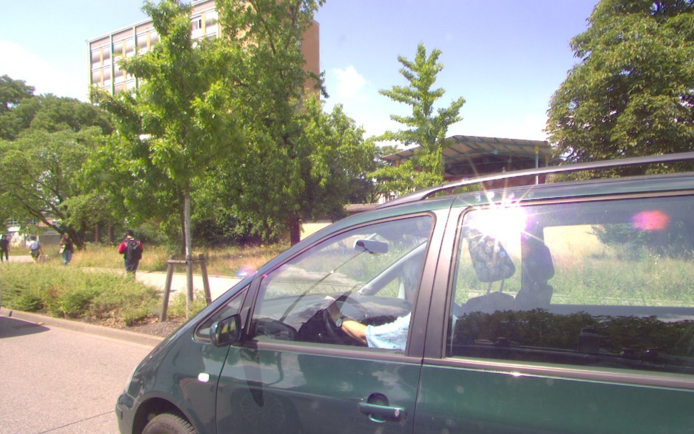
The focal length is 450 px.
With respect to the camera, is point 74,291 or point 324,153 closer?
point 74,291

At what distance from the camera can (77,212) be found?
27796mm

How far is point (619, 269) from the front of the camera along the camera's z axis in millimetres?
1318

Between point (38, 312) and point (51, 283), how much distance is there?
2.08 ft

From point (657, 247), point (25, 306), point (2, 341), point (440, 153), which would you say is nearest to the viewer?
point (657, 247)

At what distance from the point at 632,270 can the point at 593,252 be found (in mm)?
123

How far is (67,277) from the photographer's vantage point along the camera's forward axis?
1031cm

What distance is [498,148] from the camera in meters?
45.8

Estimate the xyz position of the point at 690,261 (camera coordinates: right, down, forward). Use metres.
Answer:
(1.05, 0.13, 1.29)

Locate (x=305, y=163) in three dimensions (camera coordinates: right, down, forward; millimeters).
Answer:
(-1742, -2226, 20085)

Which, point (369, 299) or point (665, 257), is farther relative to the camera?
point (369, 299)

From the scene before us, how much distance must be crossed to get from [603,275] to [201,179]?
8.63 m

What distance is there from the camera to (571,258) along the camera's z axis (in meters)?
1.42

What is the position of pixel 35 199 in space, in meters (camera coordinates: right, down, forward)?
(-18.57, -0.96, 28.70)

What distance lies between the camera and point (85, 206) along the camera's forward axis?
27.3m

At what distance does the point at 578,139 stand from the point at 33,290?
49.5ft

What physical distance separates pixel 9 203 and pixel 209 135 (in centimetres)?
2974

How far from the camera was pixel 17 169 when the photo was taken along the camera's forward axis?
27229 millimetres

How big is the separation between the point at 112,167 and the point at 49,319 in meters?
10.9

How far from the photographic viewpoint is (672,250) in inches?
50.0

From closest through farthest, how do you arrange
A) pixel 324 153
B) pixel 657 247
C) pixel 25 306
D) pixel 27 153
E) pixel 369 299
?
pixel 657 247
pixel 369 299
pixel 25 306
pixel 324 153
pixel 27 153

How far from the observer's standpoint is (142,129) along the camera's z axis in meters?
7.67

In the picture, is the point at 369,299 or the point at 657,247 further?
the point at 369,299
